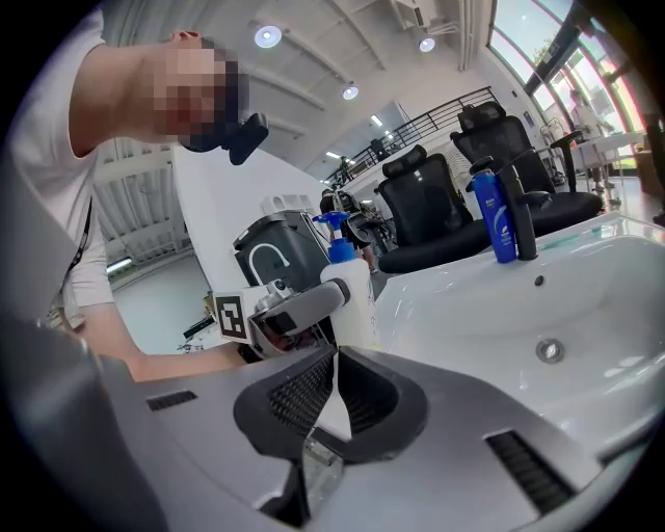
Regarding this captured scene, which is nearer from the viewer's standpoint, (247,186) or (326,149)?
(247,186)

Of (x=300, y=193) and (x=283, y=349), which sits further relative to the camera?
(x=300, y=193)

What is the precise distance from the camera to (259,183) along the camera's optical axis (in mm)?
2402

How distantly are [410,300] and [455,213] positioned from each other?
837mm

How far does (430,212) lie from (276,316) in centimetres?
108.4

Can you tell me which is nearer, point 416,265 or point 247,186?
point 416,265

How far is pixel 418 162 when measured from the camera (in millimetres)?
942

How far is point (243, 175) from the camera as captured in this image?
7.180 feet

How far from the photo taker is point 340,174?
549.5cm

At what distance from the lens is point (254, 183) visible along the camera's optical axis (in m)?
2.319

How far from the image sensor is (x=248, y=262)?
1.186m

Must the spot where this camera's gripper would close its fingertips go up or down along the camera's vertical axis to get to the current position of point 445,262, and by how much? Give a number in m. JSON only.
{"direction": "up", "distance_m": 0.069}

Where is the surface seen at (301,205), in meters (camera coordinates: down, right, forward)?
(-1.176, -0.693, 2.833)

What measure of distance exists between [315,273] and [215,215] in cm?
98.2

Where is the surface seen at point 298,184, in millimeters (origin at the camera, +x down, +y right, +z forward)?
(-1789, -857, 3121)

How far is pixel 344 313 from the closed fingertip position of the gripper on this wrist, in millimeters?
51

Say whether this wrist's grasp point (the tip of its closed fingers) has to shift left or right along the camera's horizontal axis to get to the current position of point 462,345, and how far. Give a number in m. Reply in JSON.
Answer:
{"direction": "right", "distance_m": 0.183}

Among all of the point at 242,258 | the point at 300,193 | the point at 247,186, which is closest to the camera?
the point at 242,258

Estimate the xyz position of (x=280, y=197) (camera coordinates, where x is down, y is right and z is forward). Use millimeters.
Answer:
(-1185, -1000, 2478)

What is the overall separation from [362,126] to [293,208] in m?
4.517

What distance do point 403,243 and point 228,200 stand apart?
2402mm

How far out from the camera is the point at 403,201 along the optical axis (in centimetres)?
101.6

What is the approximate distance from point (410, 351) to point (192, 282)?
15.290 feet

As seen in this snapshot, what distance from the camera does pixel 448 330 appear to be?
21.2 cm

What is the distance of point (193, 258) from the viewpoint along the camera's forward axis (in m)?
3.160

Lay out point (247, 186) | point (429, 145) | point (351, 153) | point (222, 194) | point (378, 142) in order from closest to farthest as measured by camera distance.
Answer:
point (222, 194), point (247, 186), point (429, 145), point (378, 142), point (351, 153)

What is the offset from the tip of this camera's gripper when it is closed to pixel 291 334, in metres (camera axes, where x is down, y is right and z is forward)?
(0.016, -0.041, 0.044)
